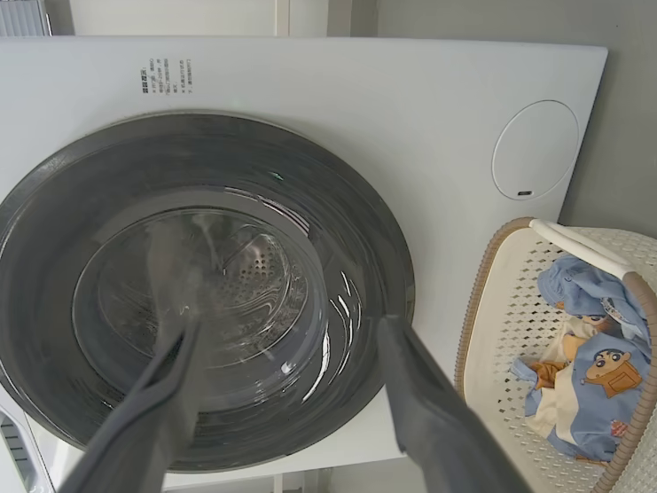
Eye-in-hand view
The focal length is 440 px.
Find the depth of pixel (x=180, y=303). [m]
about 0.509 meters
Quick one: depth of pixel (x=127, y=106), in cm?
about 37.1 centimeters
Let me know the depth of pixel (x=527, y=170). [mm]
about 507 millimeters
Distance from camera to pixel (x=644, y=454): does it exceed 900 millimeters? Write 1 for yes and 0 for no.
0
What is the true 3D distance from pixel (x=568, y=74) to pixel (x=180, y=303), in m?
about 0.484 meters
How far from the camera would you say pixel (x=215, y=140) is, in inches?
about 14.2 inches
